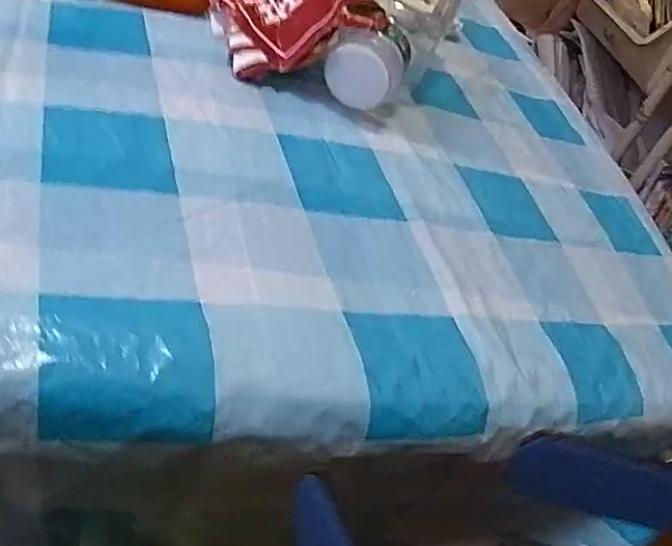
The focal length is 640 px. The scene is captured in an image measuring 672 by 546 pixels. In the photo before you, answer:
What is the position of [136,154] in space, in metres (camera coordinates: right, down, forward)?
(-0.082, -0.051, 0.256)

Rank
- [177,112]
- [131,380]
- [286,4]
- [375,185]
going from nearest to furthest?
[131,380], [177,112], [375,185], [286,4]

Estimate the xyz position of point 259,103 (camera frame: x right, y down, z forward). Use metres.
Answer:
(-0.036, -0.088, 0.322)

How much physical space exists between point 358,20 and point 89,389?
0.800ft

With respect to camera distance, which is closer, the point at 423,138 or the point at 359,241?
the point at 359,241

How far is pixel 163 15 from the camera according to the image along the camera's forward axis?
13.81 inches

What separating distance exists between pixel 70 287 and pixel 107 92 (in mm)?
122

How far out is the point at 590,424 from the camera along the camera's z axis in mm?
274

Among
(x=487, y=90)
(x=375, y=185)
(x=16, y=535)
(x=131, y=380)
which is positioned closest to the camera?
(x=131, y=380)

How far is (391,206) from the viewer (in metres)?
0.308

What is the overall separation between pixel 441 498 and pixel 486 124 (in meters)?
0.255

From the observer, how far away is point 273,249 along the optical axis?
251mm

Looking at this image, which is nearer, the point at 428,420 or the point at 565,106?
the point at 428,420

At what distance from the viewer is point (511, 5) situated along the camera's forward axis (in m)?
1.162

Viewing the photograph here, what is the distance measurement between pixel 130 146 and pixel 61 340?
0.107 m

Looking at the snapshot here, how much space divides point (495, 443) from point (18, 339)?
18.5cm

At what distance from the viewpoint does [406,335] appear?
251 millimetres

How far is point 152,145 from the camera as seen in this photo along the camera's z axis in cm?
26.5

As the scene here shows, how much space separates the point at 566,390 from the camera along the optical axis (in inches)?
10.75

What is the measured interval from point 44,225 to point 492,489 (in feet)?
0.717

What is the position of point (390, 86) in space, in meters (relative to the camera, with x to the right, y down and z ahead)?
(0.033, -0.097, 0.330)

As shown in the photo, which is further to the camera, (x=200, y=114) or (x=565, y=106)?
(x=565, y=106)

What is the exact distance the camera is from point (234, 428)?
0.651 feet
